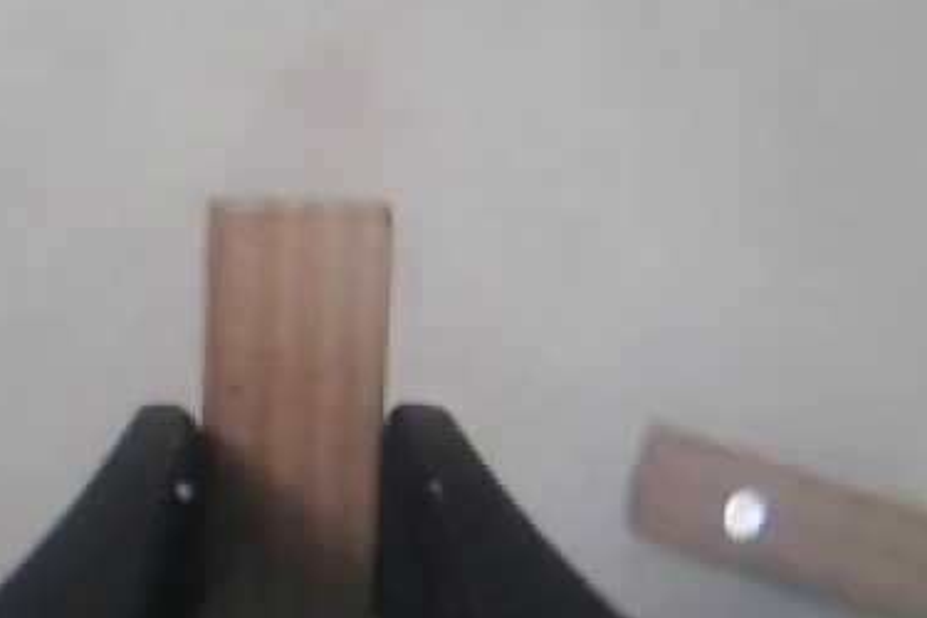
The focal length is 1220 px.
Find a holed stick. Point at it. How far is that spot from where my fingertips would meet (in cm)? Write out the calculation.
Where the fingertips would meet: at (295, 501), depth ≈ 12.0 cm
Holed stick: at (861, 545), depth ≈ 20.9 cm
Ahead = object depth − fingertip depth = 20.9 − 12.0 = 8.9 cm
Right of the fingertips ≈ 9.6 cm
Down from the fingertips ≈ 3.1 cm
Straight-line distance = √(ahead² + right² + down²) = √(8.9² + 9.6² + 3.1²) = 13.5 cm
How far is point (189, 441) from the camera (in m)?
0.10
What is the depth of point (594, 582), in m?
0.21
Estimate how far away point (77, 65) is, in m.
0.22
